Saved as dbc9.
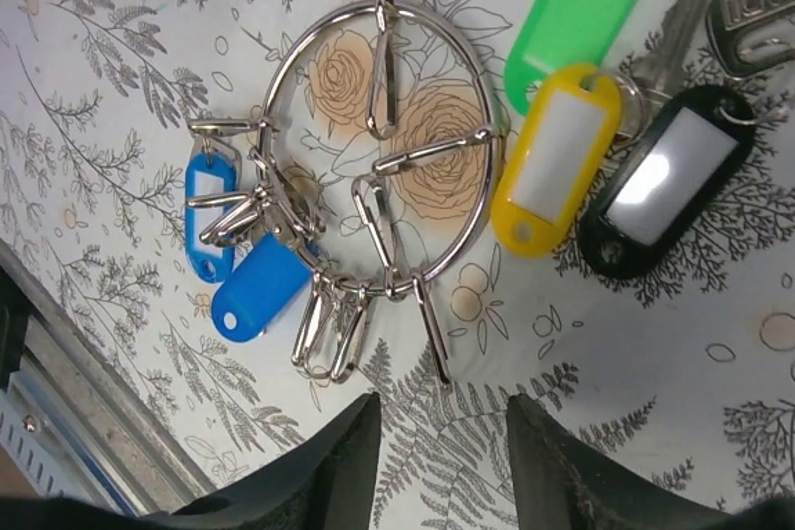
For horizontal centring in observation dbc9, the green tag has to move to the left.
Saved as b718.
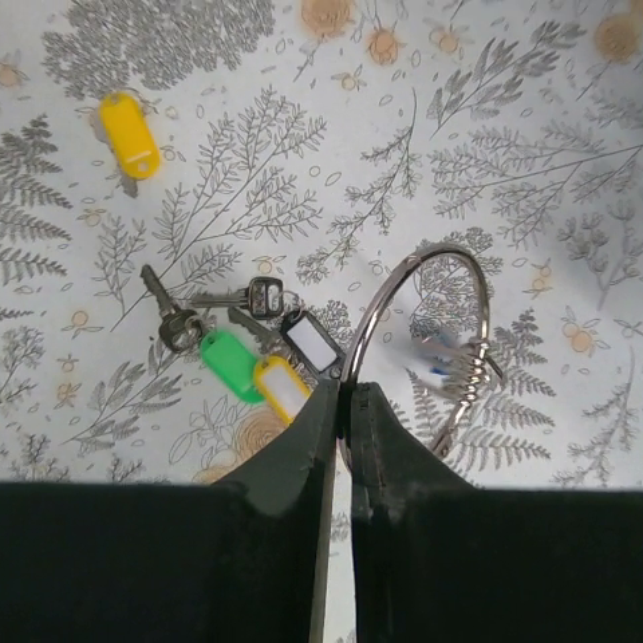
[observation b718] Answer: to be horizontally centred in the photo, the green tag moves right.
